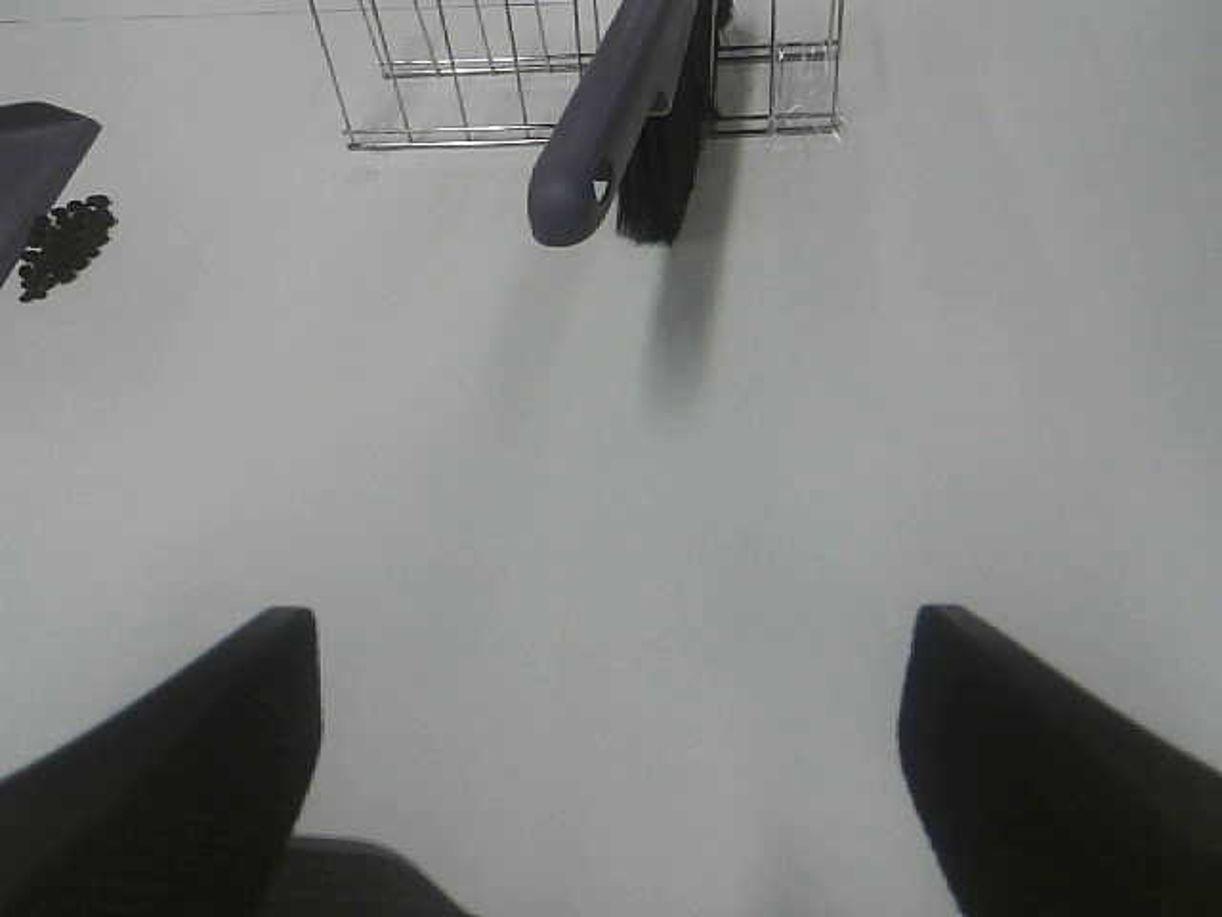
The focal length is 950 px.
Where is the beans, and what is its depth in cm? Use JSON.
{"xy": [60, 239], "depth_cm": 55.1}
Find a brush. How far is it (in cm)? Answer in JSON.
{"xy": [611, 115], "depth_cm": 35.4}
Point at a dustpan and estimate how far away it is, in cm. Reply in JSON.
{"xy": [29, 142], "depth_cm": 61.4}
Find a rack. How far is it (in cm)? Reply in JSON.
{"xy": [440, 75], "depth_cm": 63.1}
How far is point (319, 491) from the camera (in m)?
0.42
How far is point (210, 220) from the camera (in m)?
0.55
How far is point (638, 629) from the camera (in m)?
0.37
